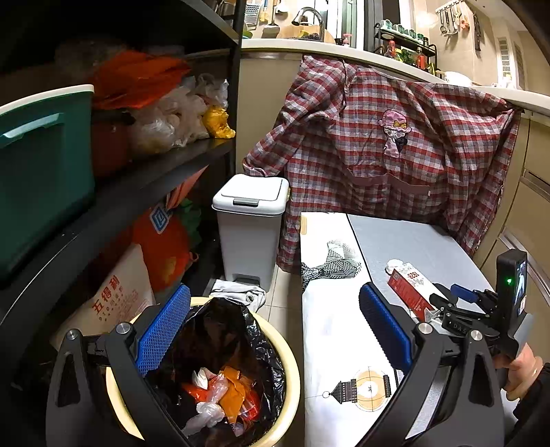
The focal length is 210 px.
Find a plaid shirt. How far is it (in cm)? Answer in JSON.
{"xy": [360, 140], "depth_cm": 61.4}
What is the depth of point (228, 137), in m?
0.629
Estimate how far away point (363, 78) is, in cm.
52.8
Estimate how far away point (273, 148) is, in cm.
65.0
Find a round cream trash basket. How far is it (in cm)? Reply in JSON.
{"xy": [279, 343], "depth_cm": 27.0}
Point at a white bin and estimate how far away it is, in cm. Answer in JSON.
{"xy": [251, 205], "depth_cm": 51.8}
